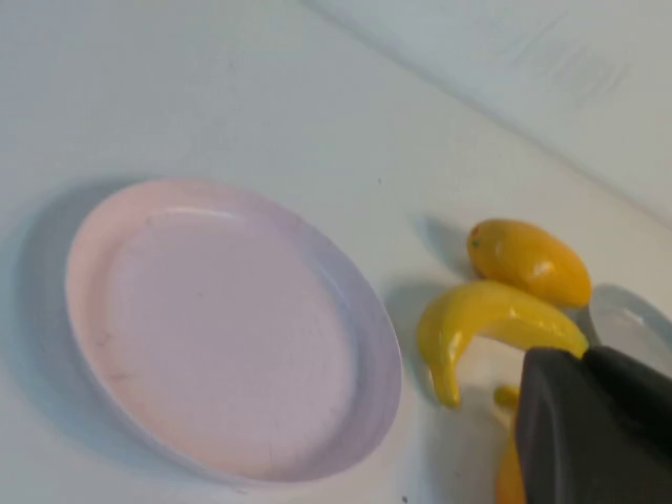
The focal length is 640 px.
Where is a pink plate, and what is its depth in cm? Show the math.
Location: (226, 326)
Edge pixels: (124, 188), (337, 472)
Apparent span = √((337 - 124)² + (472 - 188)²) = 355 px
Actual span ≈ 18.3 cm
Distance from the camera = focal length · actual span / apparent span = 640 · 18.3 / 355 = 33.0 cm
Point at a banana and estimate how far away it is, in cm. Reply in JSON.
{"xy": [483, 320], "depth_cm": 42.1}
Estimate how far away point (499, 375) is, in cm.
45.8
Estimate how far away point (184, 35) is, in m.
0.518
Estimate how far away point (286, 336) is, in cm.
35.8
